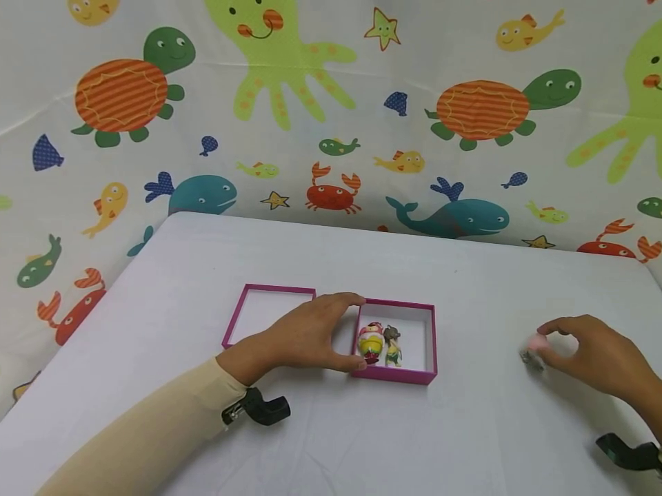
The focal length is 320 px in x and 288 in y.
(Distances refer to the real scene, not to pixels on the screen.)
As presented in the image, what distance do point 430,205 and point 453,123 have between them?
216 millimetres

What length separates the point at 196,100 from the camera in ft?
2.00

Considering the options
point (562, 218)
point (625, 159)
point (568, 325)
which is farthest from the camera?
point (562, 218)

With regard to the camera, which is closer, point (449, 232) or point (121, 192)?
point (121, 192)

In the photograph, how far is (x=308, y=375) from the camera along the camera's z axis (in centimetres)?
47.9

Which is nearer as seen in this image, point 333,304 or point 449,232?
point 333,304

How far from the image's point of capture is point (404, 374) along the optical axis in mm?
458

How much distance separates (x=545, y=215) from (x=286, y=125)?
0.56 m

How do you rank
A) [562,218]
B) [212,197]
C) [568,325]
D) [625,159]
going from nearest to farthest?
[568,325]
[625,159]
[562,218]
[212,197]

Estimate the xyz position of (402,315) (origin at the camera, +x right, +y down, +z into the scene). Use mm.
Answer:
(122, 126, 536)

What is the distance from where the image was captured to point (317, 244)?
2.214 feet

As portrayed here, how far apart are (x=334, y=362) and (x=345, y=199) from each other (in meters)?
0.47

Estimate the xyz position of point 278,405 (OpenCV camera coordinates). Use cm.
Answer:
(-6.3, 21.2, 39.9)

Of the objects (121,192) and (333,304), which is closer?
(333,304)

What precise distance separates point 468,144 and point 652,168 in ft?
0.99

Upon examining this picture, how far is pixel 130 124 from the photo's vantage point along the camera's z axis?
58.0cm

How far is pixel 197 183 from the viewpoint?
730 millimetres

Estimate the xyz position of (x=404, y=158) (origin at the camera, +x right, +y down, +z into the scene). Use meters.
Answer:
(0.154, -0.205, 0.656)

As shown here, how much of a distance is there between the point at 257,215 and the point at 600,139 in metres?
0.71

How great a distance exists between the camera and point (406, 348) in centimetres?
50.1

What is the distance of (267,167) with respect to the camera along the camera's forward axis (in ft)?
2.39

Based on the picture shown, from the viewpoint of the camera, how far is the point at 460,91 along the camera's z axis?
506 millimetres

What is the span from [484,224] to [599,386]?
419 mm
